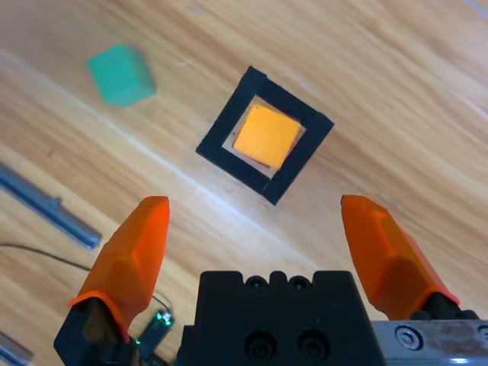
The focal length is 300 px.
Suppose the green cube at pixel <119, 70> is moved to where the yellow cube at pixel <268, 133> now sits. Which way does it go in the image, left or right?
right
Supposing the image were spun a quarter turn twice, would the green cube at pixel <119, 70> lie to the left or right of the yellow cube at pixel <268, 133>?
right
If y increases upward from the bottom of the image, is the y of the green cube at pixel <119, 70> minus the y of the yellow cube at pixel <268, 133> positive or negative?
positive
